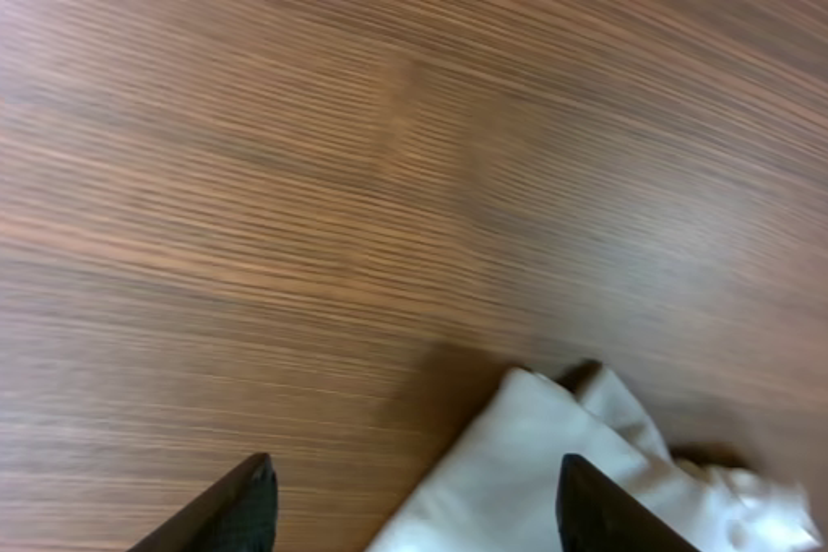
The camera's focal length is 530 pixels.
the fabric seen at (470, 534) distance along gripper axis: 3.7 in
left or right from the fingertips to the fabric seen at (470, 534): Right
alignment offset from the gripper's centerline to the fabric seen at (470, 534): Right 0.9 in; down 5.1 in
